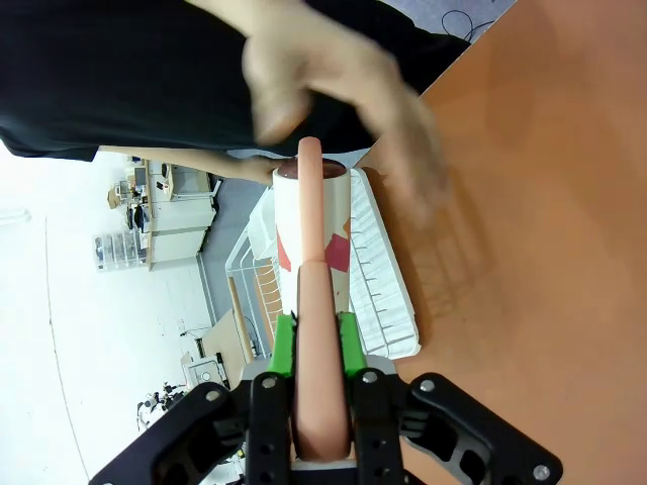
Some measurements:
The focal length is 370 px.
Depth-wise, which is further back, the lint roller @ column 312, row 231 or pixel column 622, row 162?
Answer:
Pixel column 622, row 162
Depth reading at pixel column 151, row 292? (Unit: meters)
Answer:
5.36m
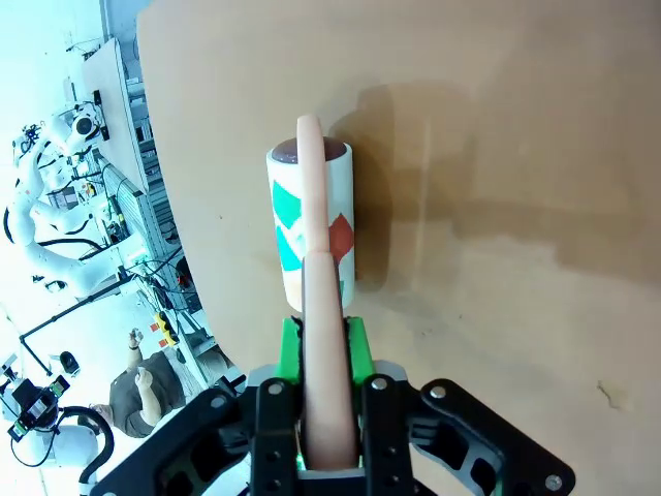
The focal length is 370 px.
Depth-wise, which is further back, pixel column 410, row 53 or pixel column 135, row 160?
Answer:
Pixel column 135, row 160
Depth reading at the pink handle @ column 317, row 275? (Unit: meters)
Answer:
0.15m
